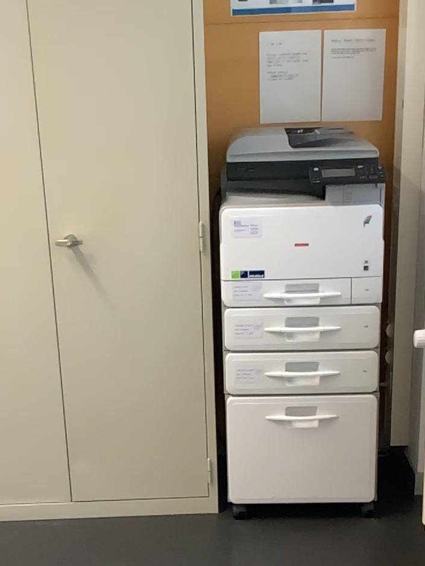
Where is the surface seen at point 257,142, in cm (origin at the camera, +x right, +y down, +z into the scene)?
(15, -46, 324)

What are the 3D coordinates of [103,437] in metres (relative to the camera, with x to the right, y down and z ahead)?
(-0.36, 0.51, 3.18)

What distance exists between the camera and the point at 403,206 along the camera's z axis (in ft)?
10.6

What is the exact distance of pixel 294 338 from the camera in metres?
3.03

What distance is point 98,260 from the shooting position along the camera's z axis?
9.97 feet

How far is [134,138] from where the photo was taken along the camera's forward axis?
2949 millimetres

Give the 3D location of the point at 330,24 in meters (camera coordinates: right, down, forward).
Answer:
(0.40, -0.87, 3.36)

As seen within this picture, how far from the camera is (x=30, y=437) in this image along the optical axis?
125 inches

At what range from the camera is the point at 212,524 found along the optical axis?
3153 mm

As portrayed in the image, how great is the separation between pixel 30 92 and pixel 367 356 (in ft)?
4.25

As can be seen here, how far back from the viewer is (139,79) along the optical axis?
9.53ft

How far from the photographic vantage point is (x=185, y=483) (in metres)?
3.23

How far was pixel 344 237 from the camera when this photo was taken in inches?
117
